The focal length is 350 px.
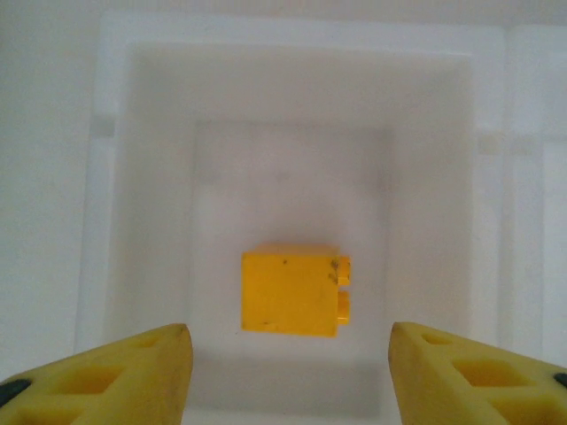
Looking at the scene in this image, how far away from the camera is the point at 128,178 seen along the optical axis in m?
0.105

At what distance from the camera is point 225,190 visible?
0.573 ft

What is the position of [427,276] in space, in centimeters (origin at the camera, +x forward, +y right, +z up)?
(12.7, 5.2, -2.4)

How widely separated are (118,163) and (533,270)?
0.402 ft

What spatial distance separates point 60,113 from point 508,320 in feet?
0.700

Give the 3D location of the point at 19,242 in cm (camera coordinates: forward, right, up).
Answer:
(17.7, -13.6, -1.6)

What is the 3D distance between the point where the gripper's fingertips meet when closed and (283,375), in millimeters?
91

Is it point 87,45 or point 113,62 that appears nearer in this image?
point 113,62

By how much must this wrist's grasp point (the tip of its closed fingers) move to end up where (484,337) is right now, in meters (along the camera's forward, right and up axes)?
(0.003, 0.055, 0.000)

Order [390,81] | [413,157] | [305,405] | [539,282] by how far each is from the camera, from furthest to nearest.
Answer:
[305,405] → [413,157] → [390,81] → [539,282]

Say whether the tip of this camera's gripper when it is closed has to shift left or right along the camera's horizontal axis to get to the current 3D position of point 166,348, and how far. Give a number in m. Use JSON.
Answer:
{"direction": "left", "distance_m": 0.028}

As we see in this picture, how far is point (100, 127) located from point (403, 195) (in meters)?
0.123

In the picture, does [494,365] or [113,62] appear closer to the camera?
[494,365]

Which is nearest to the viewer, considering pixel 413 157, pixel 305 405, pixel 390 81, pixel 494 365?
pixel 494 365

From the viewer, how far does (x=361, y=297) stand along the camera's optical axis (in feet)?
0.566

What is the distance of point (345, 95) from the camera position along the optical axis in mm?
132

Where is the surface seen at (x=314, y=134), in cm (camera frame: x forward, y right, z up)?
(17.4, 1.5, 3.9)

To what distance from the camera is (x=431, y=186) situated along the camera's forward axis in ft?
0.417

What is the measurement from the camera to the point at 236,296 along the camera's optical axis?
17.4cm

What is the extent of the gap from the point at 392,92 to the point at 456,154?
1.33 inches

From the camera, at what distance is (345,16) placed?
17.9 cm

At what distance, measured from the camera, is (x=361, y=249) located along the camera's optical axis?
173 mm

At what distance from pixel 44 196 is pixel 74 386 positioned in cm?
14.3

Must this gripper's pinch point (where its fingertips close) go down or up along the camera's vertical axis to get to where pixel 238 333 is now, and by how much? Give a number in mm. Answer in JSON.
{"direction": "down", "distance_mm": 26}

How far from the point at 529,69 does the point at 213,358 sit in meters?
0.172

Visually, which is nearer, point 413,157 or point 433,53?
point 433,53

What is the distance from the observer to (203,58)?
10.9cm
